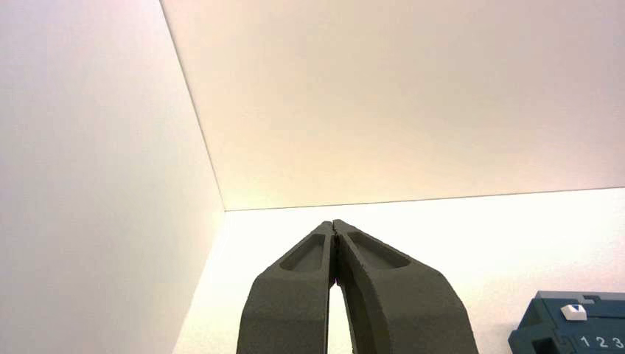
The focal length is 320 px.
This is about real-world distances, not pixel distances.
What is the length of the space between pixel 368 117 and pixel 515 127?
0.848 ft

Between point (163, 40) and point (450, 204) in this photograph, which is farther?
point (450, 204)

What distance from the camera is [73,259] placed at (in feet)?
1.039

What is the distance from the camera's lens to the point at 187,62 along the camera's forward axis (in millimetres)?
532

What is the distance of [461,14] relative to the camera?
0.473 meters

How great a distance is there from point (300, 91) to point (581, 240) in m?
0.539

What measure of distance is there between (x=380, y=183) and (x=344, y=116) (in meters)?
0.162

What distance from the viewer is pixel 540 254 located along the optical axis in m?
0.520

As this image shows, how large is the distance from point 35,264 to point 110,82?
0.707ft

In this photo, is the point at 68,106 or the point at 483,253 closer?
the point at 68,106

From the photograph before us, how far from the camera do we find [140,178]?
16.67 inches

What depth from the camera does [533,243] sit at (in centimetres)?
54.0

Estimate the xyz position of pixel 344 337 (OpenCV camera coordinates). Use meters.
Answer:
(0.045, 0.221, 0.442)

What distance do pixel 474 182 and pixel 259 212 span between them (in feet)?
1.440

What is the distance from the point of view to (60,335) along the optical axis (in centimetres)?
29.9

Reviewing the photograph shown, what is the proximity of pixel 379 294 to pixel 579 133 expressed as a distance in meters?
0.676

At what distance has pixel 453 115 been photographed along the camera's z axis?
552 mm

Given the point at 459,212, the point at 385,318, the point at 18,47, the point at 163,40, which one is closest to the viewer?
the point at 385,318

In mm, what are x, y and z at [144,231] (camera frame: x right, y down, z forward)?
(-223, 71, 425)

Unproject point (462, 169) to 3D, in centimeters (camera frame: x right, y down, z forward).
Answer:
(28.9, -1.8, 61.2)

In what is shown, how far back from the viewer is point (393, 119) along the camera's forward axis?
0.564 meters

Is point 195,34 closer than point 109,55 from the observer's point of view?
No

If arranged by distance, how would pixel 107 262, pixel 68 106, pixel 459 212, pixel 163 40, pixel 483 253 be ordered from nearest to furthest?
pixel 68 106, pixel 107 262, pixel 163 40, pixel 483 253, pixel 459 212
